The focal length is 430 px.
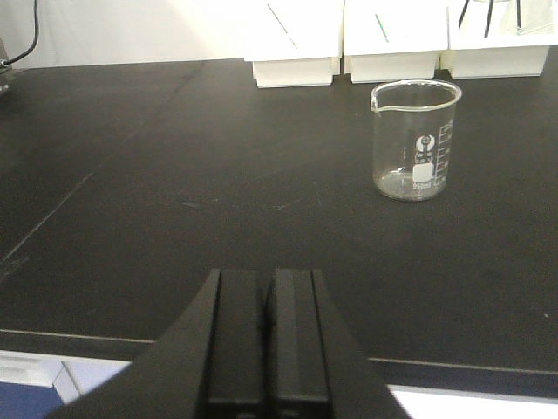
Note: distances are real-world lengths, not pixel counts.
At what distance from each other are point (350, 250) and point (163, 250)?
160mm

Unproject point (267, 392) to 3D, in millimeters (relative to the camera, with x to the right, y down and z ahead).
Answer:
(0, 35, 75)

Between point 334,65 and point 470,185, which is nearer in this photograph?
point 470,185

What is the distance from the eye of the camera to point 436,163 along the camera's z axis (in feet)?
1.26

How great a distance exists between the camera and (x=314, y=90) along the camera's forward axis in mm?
715

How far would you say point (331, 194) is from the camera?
0.43 m

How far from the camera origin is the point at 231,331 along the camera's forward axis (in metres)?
0.09

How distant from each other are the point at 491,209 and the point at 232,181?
10.00 inches

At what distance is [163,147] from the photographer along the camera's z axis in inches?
22.55

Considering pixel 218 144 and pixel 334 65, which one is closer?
pixel 218 144

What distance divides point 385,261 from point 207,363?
0.919 feet

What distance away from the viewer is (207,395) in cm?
7.2

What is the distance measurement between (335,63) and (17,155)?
50.4 cm

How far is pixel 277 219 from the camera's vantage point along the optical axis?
40.1 cm

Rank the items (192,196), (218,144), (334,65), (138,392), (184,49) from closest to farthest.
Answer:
(138,392)
(192,196)
(218,144)
(334,65)
(184,49)

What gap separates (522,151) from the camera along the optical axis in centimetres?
46.4

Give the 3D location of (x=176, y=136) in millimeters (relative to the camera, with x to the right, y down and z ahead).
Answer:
(-129, -74, 602)

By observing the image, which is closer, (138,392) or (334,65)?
(138,392)

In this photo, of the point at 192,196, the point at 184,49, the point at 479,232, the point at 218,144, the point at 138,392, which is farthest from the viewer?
the point at 184,49

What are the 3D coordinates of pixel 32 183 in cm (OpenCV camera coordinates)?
(-28.0, -0.7, 51.6)

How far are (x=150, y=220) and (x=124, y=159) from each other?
0.16m

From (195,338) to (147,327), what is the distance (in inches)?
9.48

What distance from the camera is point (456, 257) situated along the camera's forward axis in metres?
0.33
